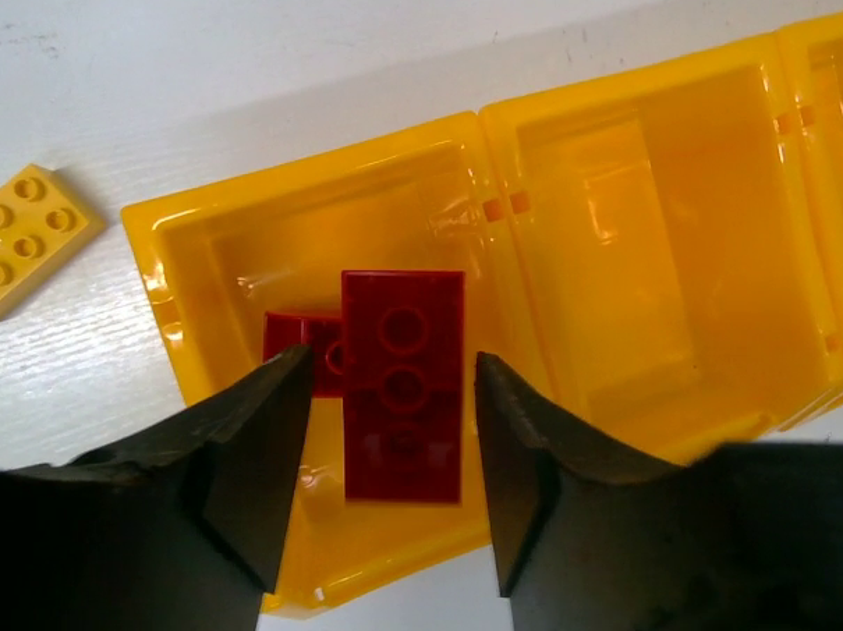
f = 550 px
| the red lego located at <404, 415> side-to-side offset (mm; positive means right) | 4 |
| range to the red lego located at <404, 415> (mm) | 159 |
